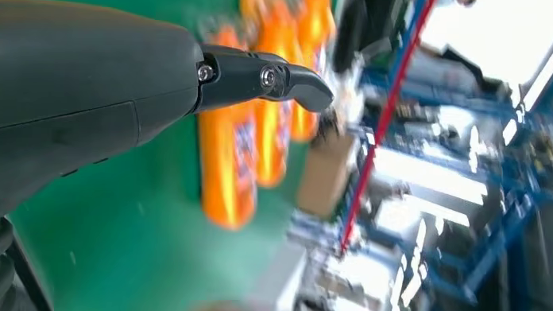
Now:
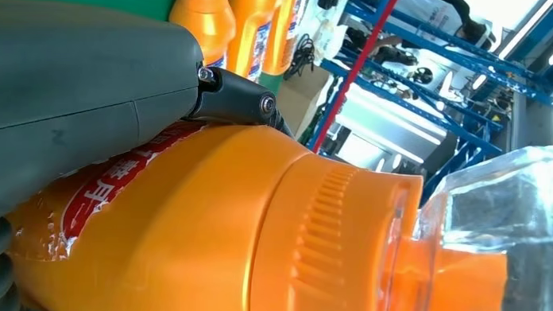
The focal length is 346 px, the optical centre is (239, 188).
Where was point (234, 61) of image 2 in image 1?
[262, 125]
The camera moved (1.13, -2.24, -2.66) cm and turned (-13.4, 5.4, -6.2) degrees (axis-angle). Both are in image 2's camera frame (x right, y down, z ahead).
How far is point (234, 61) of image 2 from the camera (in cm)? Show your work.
In image 1: (262, 125)
Lens distortion: small
Without the rotation = (262, 125) rotated by (13.4, -5.4, 6.2) degrees = (241, 38)
Disparity in y = 38 - 61 = -23 px
Pixels from centre = 38 - 188 = -150 px
Depth = (focal length * move down - pixels from centre * move ahead) / disparity = (346 * (-2.24) - (-150) * (-2.66)) / (-23) = (-775.04 - 399) / (-23) = -1174.04 / (-23) = 51.0 cm
